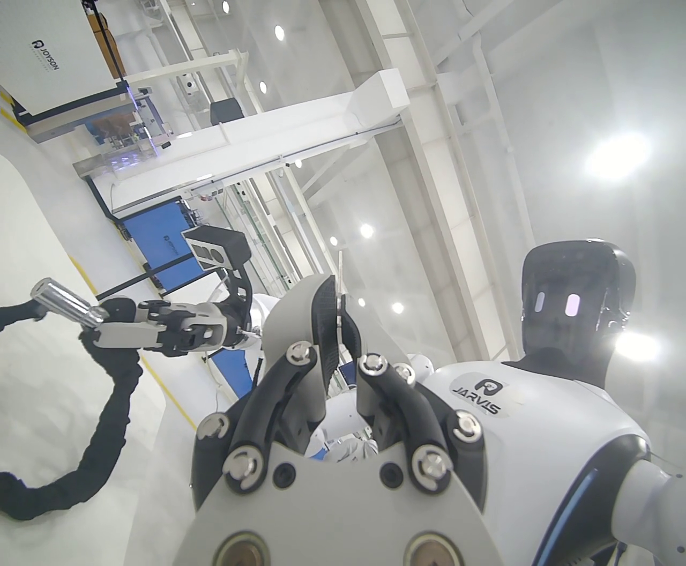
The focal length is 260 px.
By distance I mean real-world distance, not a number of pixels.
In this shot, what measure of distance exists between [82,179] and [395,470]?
500.7 cm

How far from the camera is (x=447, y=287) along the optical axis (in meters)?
5.131

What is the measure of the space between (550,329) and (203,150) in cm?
469.9

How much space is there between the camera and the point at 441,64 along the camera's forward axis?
3759mm

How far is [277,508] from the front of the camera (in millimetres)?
53

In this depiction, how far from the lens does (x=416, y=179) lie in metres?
4.562

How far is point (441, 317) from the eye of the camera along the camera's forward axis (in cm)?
525.7

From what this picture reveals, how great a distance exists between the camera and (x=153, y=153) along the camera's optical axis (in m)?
3.573

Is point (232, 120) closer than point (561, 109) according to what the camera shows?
No

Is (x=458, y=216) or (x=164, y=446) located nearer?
(x=164, y=446)

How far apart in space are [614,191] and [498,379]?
4416 millimetres

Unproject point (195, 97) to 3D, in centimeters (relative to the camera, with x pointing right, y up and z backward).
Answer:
(-247.9, 339.3, -418.9)

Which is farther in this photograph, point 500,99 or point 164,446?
point 500,99

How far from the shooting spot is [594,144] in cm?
290.1

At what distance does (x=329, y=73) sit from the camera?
14.258 ft

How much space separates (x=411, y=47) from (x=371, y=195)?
235.2 centimetres

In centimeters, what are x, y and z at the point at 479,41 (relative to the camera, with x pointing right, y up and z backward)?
(193.5, 350.5, -325.4)

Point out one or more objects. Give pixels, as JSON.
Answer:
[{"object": "key", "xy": [339, 267]}]
